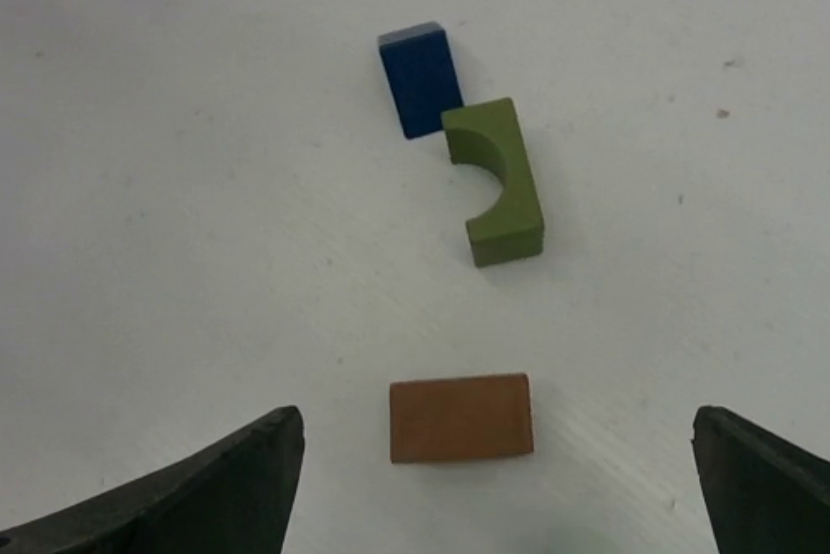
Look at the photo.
distance from camera to the blue block @ 417,59 in cm? Round it. Number only.
29

distance from camera to the brown-orange block @ 472,417 in cm? Round it. Number only.
24

Could you tell me how long the brown-orange block @ 472,417 is in the real world in cm? Round it. Number only.
5

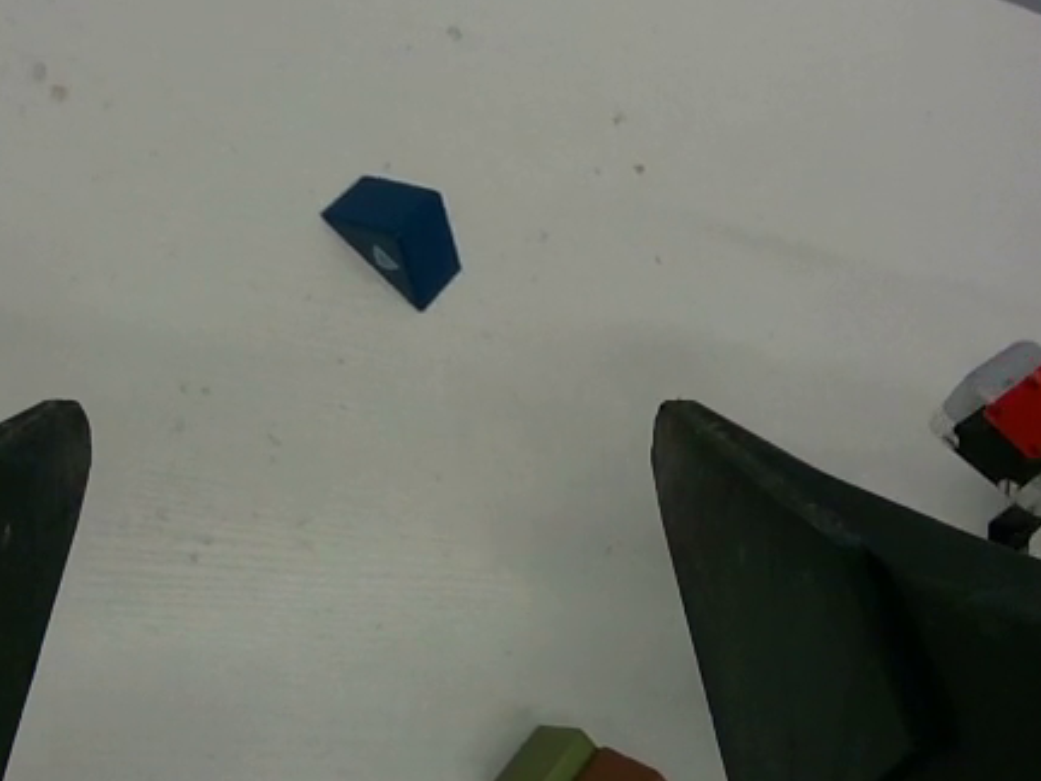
distance from camera to the blue block in cm? Round it. Number only.
36

